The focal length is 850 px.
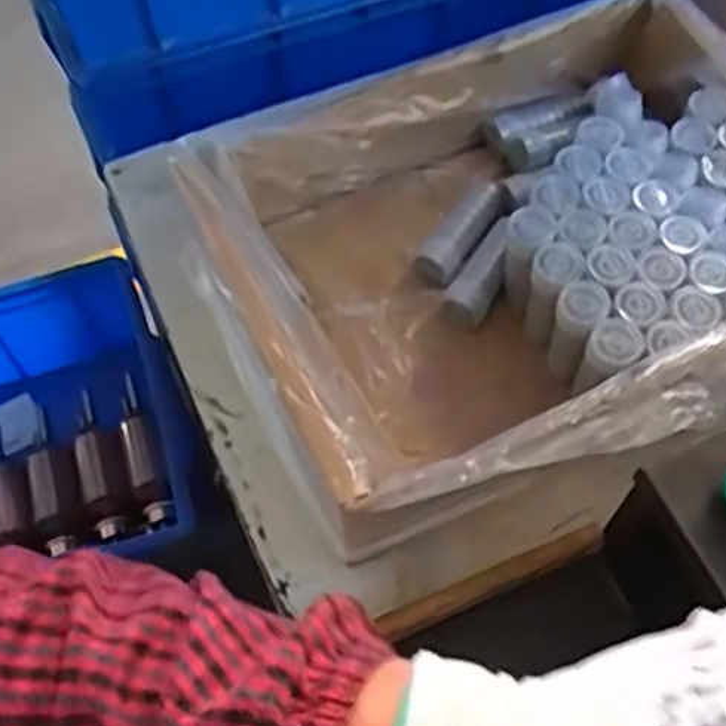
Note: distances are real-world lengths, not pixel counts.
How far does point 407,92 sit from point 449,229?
0.09 meters

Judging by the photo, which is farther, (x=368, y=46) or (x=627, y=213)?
(x=368, y=46)

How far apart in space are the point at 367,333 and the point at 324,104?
0.487ft

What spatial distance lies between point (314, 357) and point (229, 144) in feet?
0.48

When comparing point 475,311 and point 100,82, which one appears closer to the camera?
point 475,311

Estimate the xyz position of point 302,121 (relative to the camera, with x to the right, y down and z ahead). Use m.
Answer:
(-0.038, -0.151, 0.539)

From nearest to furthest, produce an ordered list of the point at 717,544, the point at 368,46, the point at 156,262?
the point at 717,544, the point at 156,262, the point at 368,46

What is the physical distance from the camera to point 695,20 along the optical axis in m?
0.57

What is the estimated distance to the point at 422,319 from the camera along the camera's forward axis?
57.1cm

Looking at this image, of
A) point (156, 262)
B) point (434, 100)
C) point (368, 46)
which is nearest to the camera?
point (434, 100)

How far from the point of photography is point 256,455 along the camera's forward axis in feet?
1.72

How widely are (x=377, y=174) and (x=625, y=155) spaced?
172 millimetres

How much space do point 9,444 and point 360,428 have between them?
0.70m

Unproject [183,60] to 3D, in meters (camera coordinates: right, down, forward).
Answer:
(-0.132, -0.223, 0.640)

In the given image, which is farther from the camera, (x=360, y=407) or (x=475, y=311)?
(x=475, y=311)

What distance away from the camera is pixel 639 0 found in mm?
579

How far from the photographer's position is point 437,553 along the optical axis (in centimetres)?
50.2

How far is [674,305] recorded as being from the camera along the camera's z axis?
479 millimetres

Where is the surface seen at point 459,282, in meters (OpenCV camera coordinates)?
(0.064, -0.053, 0.566)

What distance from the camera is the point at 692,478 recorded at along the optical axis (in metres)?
0.39

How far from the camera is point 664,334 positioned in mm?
469

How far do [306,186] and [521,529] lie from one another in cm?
26.9

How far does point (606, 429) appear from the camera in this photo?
0.43m
